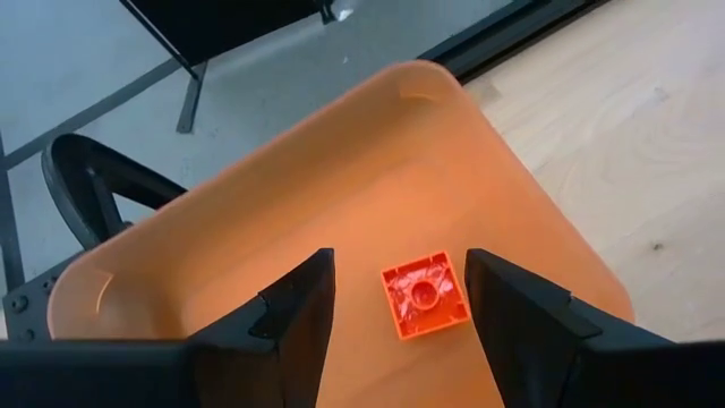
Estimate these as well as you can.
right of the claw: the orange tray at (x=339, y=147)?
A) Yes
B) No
B
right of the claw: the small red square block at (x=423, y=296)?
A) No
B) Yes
B
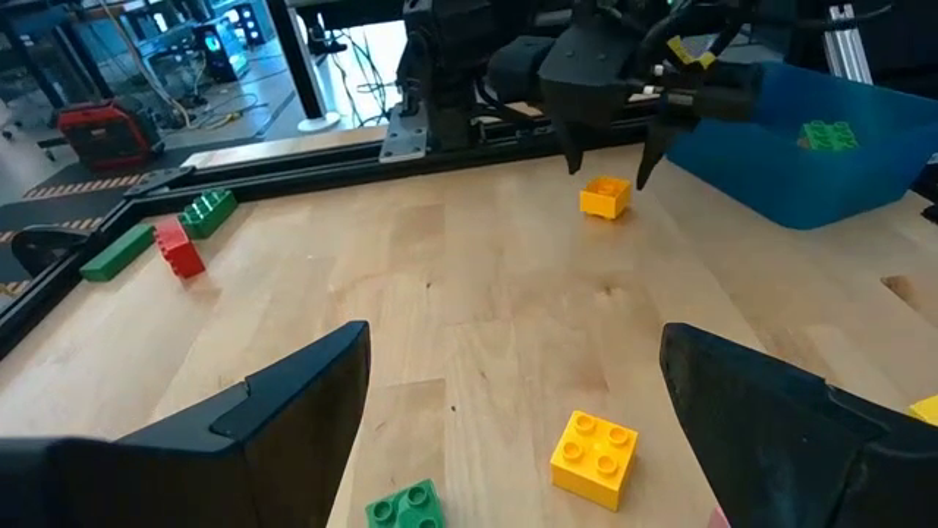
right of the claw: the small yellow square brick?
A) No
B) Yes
B
